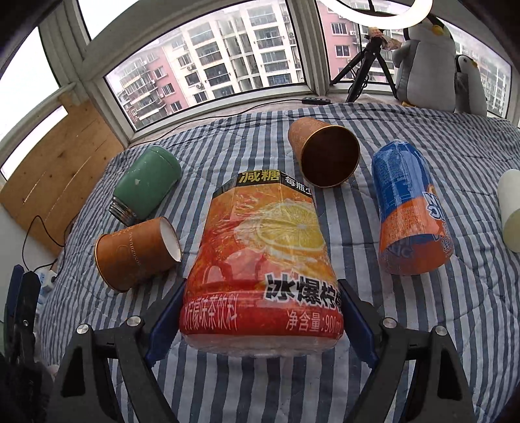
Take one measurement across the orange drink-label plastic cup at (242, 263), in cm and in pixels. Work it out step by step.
True size: about 6.5 cm
Edge pixels: (194, 263), (330, 263)
Size in the image = 330 - 194 = 136 px
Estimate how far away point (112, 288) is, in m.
0.17
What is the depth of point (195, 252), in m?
0.21
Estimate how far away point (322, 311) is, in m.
0.07
